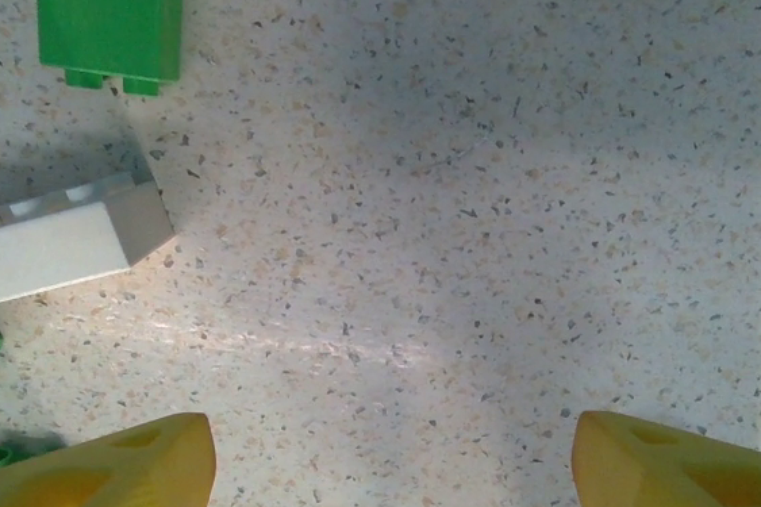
> Viewed in portrait after a clockwise quarter-turn, does the cream lego at (46, 244) lie toward the bottom or top?
top
> If the gripper is at the image centre, which way, right or left, must it move in the image to reach the cream lego at (46, 244)?
left
